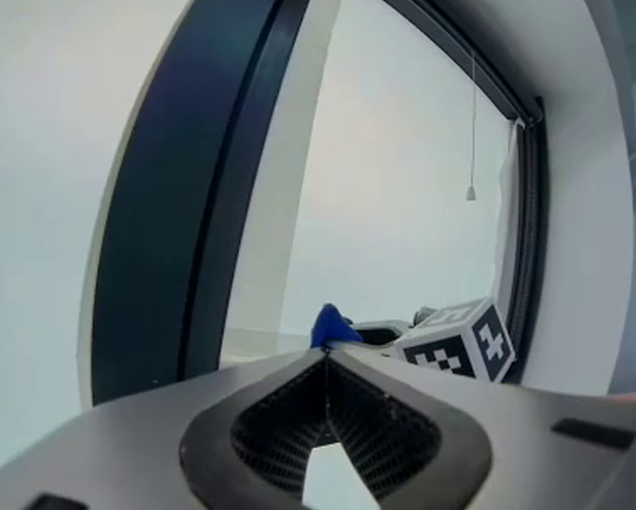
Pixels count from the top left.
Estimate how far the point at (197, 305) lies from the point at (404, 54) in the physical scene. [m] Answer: 0.583 metres
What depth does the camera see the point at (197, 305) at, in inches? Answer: 9.0 inches
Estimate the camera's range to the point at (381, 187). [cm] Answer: 42.1 centimetres
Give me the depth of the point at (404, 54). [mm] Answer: 418 millimetres
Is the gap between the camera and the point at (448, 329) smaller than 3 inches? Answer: no
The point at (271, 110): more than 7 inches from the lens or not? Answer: yes
